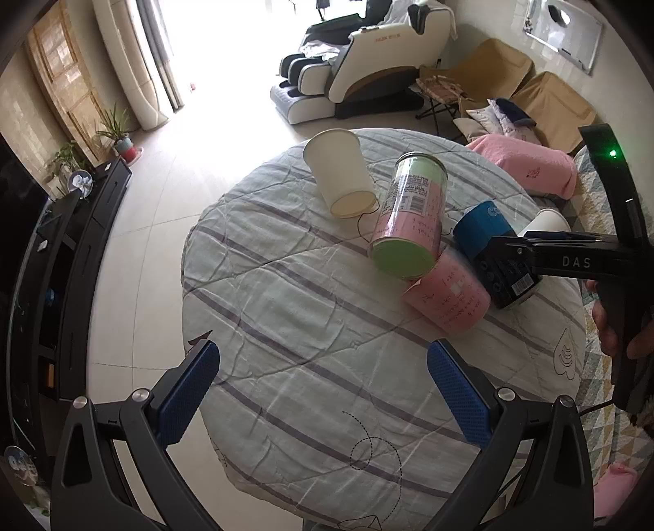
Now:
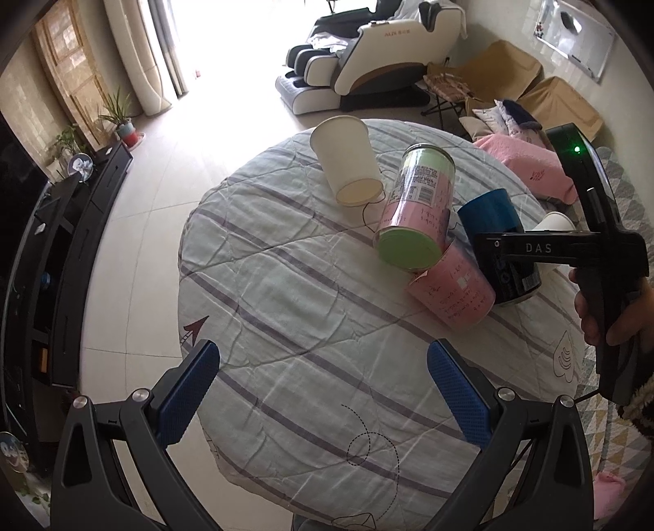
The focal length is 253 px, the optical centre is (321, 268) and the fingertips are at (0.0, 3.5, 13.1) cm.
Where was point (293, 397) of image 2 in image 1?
[295, 405]
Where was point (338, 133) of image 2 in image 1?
[330, 147]
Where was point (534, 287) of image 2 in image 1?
[528, 288]
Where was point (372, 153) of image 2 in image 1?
[364, 164]
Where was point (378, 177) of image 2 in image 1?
[371, 189]
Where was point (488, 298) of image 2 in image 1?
[482, 303]
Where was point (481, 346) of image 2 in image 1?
[479, 349]
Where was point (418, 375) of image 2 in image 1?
[416, 381]
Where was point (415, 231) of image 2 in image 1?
[407, 241]
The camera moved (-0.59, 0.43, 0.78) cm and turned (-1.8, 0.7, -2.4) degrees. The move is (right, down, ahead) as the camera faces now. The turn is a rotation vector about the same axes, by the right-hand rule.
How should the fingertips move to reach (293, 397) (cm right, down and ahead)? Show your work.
Match in image 1: (295, 405)
Lens distortion: too large to triangulate
Depth by eye ~ 19.2 cm
Right of the camera ~ -2.4 cm
Down from the camera ~ 10.8 cm
Offset = (right, down, depth) - fingertips = (-2.4, 10.8, 19.2) - (0.0, 3.5, 13.1) = (-2.4, 7.3, 6.1) cm
Is that point where the fingertips would close? no
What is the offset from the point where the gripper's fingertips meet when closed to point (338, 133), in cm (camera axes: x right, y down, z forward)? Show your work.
Match in image 1: (330, 147)
Lens distortion: too large to triangulate
Depth by eye ~ 24.5 cm
Right of the camera ~ 1.8 cm
Down from the camera ~ -14.6 cm
Offset = (right, down, depth) - fingertips = (1.8, -14.6, 24.5) - (0.0, 3.5, 13.1) = (1.8, -18.1, 11.4) cm
Is that point where the fingertips would close? no
